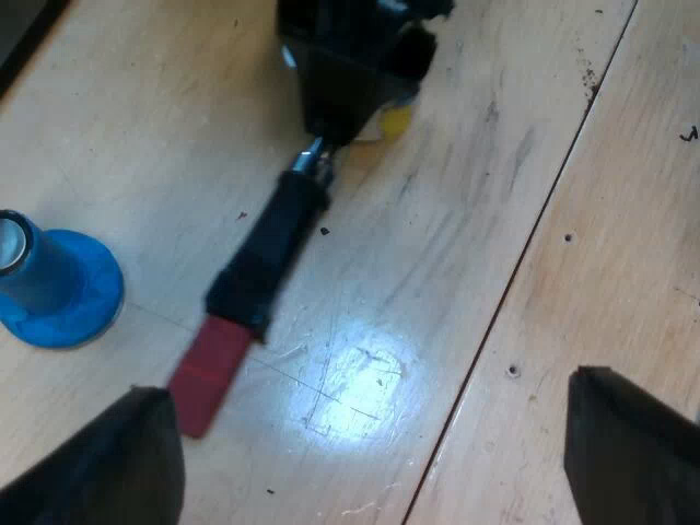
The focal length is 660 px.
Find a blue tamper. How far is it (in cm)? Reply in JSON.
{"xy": [55, 284], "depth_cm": 24.9}
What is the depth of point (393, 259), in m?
0.308
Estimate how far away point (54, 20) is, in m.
0.321
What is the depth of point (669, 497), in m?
0.085
